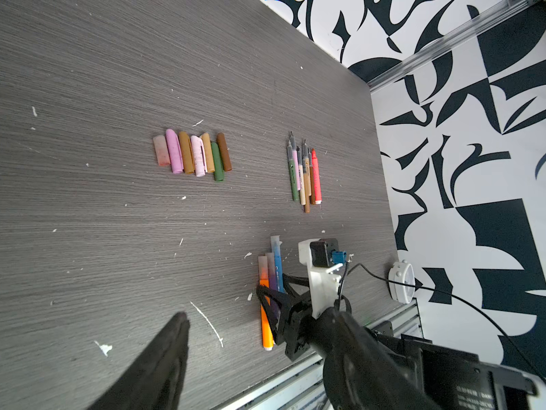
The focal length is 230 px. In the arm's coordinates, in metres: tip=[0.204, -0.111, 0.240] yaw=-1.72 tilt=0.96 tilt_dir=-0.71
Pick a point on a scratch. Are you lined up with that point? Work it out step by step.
Scratch: at (207, 323)
Where the gripper would land, going straight down: (136, 290)
Offset right in the picture ~ 0.096 m
Offset up in the picture ~ -0.044 m
Picture right, in the arm's axes = (cos(yaw), sin(yaw)) = (cos(-1.72), sin(-1.72)) = (-0.149, -0.989)
Picture up, in the arm's axes = (-sin(yaw), cos(yaw)) = (0.989, -0.149)
Move = offset right * picture right + offset up * picture up = 0.096 * (-0.149, -0.989) + (-0.044) * (0.989, -0.149) = (-0.058, -0.088) m
Goal = tip + move = (0.204, -0.111) + (-0.058, -0.088) = (0.146, -0.199) m
Length of the move = sqrt((-0.058)**2 + (-0.088)**2) = 0.105 m
Lined up (within 0.02 m)? 0.105 >= 0.02, so no
